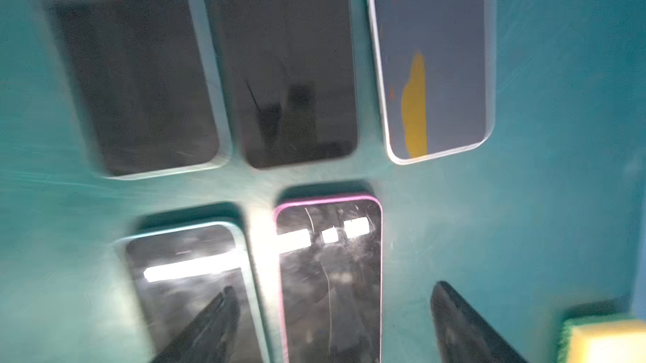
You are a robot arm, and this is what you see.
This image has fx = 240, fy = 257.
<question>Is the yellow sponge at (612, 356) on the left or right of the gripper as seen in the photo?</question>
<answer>Right.</answer>
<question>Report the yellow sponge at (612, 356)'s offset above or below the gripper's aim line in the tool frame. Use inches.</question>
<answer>Down by 5.4in.</answer>
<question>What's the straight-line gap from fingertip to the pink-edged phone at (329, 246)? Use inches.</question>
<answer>2.8in.</answer>
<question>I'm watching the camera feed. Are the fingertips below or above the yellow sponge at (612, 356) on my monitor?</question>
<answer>Above.</answer>
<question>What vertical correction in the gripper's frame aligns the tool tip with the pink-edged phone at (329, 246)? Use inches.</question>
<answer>Down by 1.4in.</answer>
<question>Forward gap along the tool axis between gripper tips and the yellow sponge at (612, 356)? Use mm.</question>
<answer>44mm.</answer>
